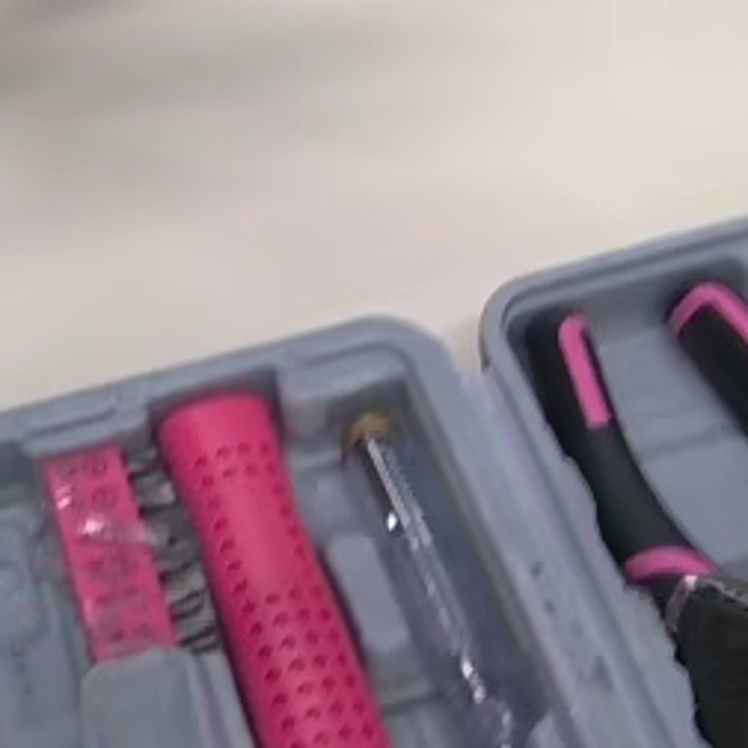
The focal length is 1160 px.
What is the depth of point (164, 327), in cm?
26.9
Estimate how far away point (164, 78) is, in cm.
30.5
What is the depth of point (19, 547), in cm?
23.6
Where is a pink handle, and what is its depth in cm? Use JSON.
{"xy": [295, 654], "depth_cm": 20.9}
